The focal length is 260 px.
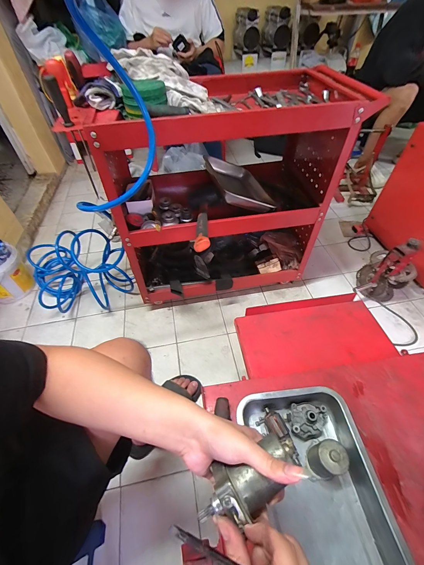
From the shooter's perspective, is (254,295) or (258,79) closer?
(258,79)

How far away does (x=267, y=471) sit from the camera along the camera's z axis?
0.860ft

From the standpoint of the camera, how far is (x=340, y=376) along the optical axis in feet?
1.844

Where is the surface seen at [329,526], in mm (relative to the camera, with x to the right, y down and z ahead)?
(186, 386, 407)

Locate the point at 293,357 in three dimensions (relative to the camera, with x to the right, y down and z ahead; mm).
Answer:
(191, 176, 602)

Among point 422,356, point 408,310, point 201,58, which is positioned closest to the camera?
point 422,356

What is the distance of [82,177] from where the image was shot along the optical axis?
1.817m

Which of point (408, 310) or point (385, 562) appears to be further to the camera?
point (408, 310)

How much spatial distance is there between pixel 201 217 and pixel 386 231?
101.9cm

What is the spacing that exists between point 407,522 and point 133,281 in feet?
3.459

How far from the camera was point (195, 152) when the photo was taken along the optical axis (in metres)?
1.469

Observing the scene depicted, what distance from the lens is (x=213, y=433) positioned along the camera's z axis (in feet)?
0.956

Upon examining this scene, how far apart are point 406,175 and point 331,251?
1.425 feet

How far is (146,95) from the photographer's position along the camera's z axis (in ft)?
1.807

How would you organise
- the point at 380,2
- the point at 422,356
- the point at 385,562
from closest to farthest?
the point at 385,562, the point at 422,356, the point at 380,2

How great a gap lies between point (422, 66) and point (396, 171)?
0.559 m

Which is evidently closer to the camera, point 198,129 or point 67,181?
point 198,129

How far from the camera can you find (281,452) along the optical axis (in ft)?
0.935

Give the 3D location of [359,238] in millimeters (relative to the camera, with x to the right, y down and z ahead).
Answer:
(753, -223, 1314)

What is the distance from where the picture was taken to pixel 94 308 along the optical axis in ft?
3.545

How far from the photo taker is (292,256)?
3.351ft

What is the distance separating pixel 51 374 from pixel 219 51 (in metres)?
1.941

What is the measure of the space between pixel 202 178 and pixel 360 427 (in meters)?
0.942
